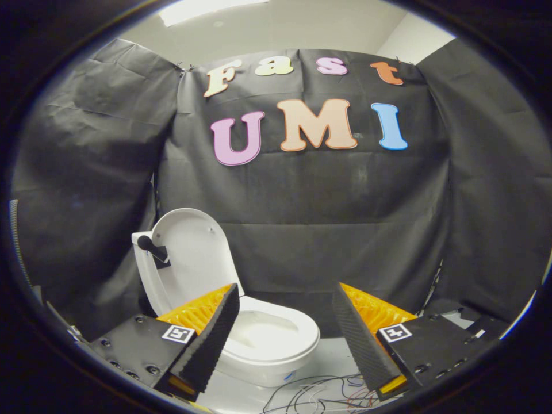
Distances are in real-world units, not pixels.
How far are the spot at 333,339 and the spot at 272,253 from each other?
I get 0.634 m.
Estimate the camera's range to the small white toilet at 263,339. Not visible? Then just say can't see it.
About 0.474 m.
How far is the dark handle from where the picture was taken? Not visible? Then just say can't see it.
Looks like 0.432 m.
